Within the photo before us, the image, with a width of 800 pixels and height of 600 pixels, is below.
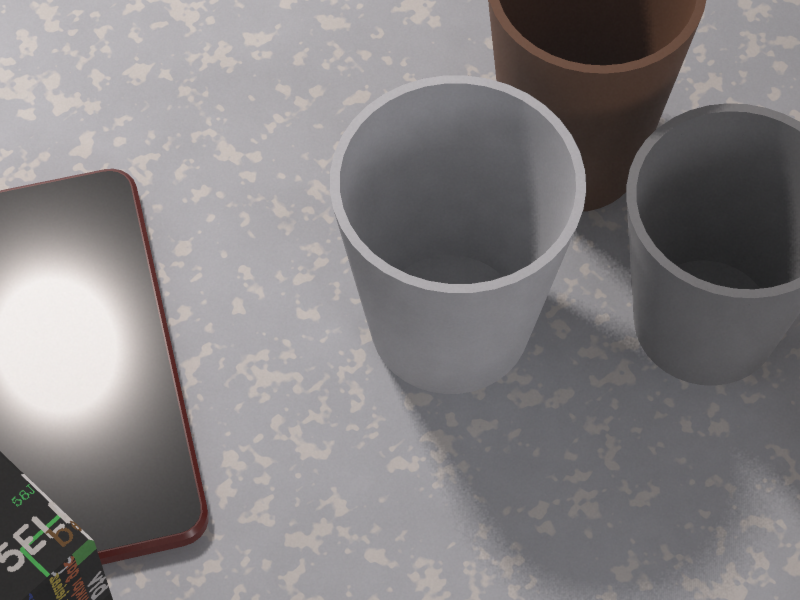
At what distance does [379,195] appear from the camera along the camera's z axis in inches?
26.30

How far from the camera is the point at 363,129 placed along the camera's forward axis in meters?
0.638

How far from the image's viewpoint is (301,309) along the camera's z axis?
706 mm

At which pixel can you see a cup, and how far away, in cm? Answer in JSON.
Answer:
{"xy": [596, 93], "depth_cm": 64.6}

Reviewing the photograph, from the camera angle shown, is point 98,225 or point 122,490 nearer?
point 122,490

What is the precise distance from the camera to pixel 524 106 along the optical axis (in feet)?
2.101

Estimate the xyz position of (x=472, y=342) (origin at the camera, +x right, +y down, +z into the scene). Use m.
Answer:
(0.022, 0.013, 0.646)

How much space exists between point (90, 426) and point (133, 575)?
0.168ft

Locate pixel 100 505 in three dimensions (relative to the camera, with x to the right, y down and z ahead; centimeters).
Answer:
(-9.5, 6.5, 66.2)

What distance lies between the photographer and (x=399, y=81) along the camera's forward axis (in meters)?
0.751

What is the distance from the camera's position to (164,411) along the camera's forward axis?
26.70 inches

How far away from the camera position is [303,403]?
0.689 meters

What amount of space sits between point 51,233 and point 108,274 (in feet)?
0.085

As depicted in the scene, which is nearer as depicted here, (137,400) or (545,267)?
(545,267)

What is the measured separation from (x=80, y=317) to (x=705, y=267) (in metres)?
0.211

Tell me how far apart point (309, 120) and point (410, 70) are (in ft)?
0.138

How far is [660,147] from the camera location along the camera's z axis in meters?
0.649

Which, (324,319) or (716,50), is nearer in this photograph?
(324,319)
